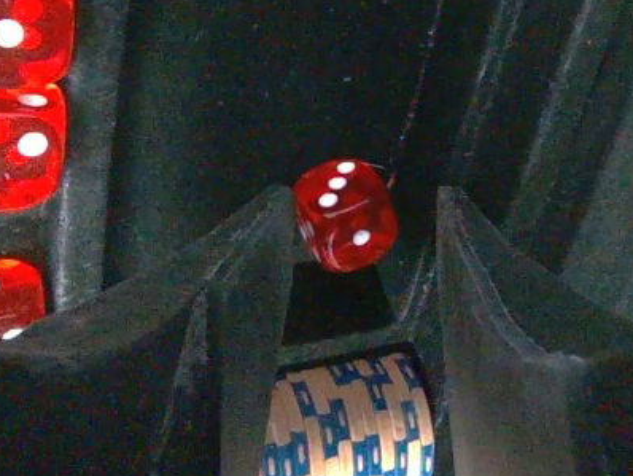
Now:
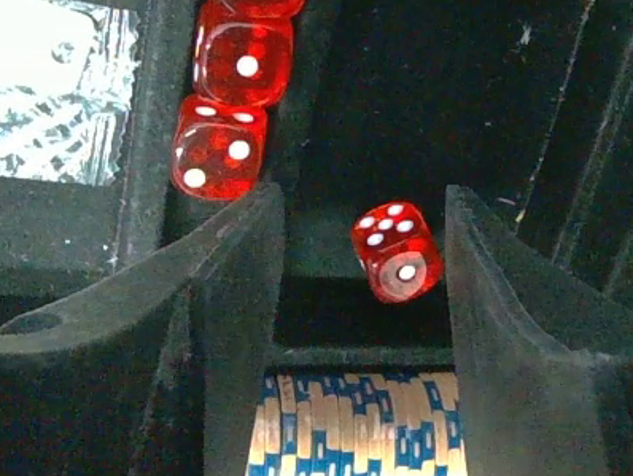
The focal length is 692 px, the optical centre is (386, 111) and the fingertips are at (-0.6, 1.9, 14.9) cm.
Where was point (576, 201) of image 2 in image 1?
[453, 165]
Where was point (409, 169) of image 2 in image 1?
[257, 143]
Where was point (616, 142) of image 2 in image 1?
[496, 95]
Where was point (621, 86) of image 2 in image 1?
[499, 29]
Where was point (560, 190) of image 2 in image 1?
[434, 153]
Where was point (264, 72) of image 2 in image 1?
[39, 39]
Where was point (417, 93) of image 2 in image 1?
[256, 50]
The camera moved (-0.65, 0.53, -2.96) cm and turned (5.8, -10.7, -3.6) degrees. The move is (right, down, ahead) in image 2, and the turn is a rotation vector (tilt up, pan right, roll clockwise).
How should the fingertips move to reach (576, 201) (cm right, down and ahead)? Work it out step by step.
Match in image 1: (453, 165)
Lens distortion: small
Without the rotation = (453, 165) rotated by (-5.8, 10.7, 3.6) degrees = (583, 248)
Shift in y = 248 - 201 = 47 px
Pixels from centre = 248 - 111 = 137 px
Depth = (focal length · move down - pixels from centre · move ahead) / shift = (692 · 0.53 - 137 · (-2.96)) / 47 = (366.76 - (-405.52)) / 47 = 772.28 / 47 = 16.4 cm
Right of the camera = (x - centre x) · depth / focal length = (576 - 386) · 16.4 / 692 = 4.5 cm
Down from the camera = (y - centre y) · depth / focal length = (201 - 111) · 16.4 / 692 = 2.1 cm
From the fingertips = (right, down, depth) - fingertips = (4.5, 2.1, 16.4) - (-0.6, 1.9, 14.9) = (5.1, 0.2, 1.5) cm
Is that point where the fingertips would close? no
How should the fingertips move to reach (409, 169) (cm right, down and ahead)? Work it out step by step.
Match in image 1: (257, 143)
Lens distortion: small
Without the rotation = (257, 143) rotated by (-5.8, 10.7, 3.6) degrees = (383, 209)
Shift in y = 209 - 169 = 40 px
Pixels from centre = 209 - 111 = 98 px
Depth = (focal length · move down - pixels from centre · move ahead) / shift = (692 · 0.53 - 98 · (-2.96)) / 40 = (366.76 - (-290.08)) / 40 = 656.84 / 40 = 16.4 cm
Right of the camera = (x - centre x) · depth / focal length = (409 - 386) · 16.4 / 692 = 0.5 cm
Down from the camera = (y - centre y) · depth / focal length = (169 - 111) · 16.4 / 692 = 1.4 cm
From the fingertips = (right, down, depth) - fingertips = (0.5, 1.4, 16.4) - (-0.6, 1.9, 14.9) = (1.1, -0.5, 1.5) cm
Is that point where the fingertips would close? maybe
